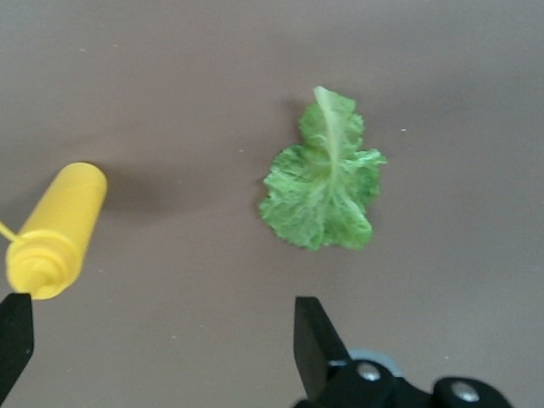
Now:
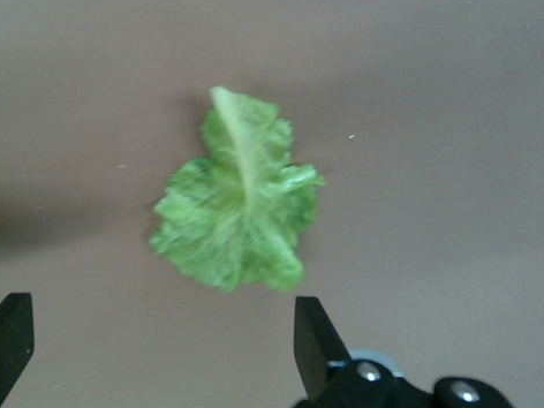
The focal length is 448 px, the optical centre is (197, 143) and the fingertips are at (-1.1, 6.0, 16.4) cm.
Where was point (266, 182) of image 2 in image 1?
[345, 160]
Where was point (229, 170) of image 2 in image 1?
[319, 151]
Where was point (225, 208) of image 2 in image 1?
[314, 180]
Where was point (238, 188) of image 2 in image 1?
[324, 165]
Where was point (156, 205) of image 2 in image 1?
[264, 179]
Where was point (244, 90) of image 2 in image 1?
[335, 90]
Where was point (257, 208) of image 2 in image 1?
[338, 180]
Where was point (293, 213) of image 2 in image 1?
[361, 189]
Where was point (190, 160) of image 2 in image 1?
[288, 147]
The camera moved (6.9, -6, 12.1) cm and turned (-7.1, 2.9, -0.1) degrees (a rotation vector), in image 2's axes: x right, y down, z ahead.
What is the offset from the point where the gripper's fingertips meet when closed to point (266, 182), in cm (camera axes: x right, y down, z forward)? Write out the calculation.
In image 1: (345, 160)
Lens distortion: small
With the camera's turn undone = (345, 160) rotated by (7.1, -2.9, 0.1) degrees = (321, 105)
Disparity in y = 105 - 182 = -77 px
Pixels from centre = 105 - 143 = -38 px
Depth = (focal length · move down - pixels from centre · move ahead) / disparity = (448 · (-6) - (-38) · 12.1) / (-77) = (-2688 - (-459.8)) / (-77) = -2228.2 / (-77) = 28.9 cm
Right of the camera = (x - centre x) · depth / focal length = (266 - 197) · 28.9 / 448 = 4.5 cm
Down from the camera = (y - centre y) · depth / focal length = (182 - 143) · 28.9 / 448 = 2.5 cm
Offset = (right, down, depth) - fingertips = (4.5, 2.5, 28.9) - (-1.1, 6.0, 16.4) = (5.6, -3.5, 12.5) cm
Between the fingers? no
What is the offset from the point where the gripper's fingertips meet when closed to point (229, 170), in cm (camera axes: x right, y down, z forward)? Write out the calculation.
In image 1: (319, 151)
Lens distortion: small
With the camera's turn undone = (319, 151) rotated by (7.1, -2.9, 0.1) degrees = (296, 96)
Disparity in y = 96 - 170 = -74 px
Pixels from centre = 96 - 143 = -47 px
Depth = (focal length · move down - pixels from centre · move ahead) / disparity = (448 · (-6) - (-47) · 12.1) / (-74) = (-2688 - (-568.7)) / (-74) = -2119.3 / (-74) = 28.6 cm
Right of the camera = (x - centre x) · depth / focal length = (229 - 197) · 28.6 / 448 = 2.0 cm
Down from the camera = (y - centre y) · depth / focal length = (170 - 143) · 28.6 / 448 = 1.7 cm
Offset = (right, down, depth) - fingertips = (2.0, 1.7, 28.6) - (-1.1, 6.0, 16.4) = (3.1, -4.3, 12.2) cm
Between the fingers? no
